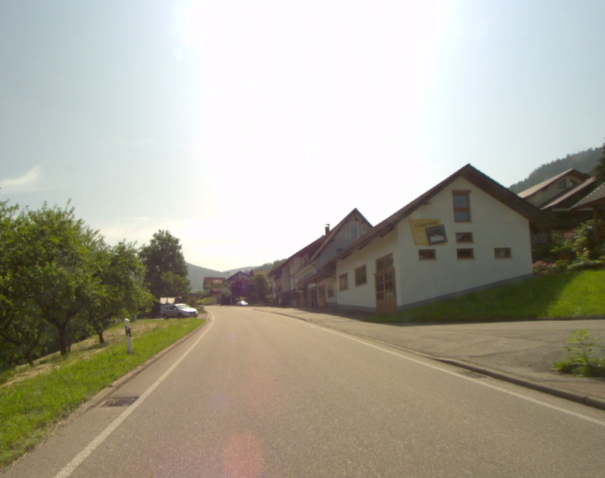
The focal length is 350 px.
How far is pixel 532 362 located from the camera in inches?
326

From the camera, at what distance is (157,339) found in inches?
491

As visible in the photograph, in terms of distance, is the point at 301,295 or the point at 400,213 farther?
the point at 301,295

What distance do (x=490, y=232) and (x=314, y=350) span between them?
18233mm

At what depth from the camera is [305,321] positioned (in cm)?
2425

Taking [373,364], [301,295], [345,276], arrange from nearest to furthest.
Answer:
1. [373,364]
2. [345,276]
3. [301,295]

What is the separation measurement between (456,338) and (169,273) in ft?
231

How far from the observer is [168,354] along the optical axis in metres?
10.0

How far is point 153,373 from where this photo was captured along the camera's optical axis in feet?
25.0

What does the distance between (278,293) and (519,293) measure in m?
62.4

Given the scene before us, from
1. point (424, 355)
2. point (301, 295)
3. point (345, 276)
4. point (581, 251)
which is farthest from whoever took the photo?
point (301, 295)

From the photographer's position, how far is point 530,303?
17.3 m

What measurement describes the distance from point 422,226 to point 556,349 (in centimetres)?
1548

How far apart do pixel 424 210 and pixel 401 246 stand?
2.72 metres

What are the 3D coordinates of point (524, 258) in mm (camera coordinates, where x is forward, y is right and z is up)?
(25041, 13566, -1503)

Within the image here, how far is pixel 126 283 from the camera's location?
14.6 meters

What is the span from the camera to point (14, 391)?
5.39 meters

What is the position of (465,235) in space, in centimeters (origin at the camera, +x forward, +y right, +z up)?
(2613, 1047, -5)

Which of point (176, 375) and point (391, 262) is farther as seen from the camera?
point (391, 262)

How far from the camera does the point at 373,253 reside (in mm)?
27144

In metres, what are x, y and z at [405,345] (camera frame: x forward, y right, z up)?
(11.86, 3.27, -3.51)

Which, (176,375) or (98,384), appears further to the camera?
(176,375)

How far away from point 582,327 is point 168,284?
228 ft
